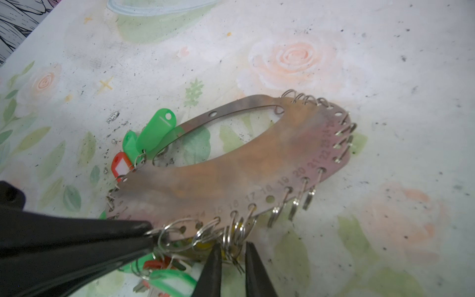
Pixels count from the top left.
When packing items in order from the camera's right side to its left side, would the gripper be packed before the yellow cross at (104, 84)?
yes
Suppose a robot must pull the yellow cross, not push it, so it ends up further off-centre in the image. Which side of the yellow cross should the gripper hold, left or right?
left
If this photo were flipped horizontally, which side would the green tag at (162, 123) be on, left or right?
right
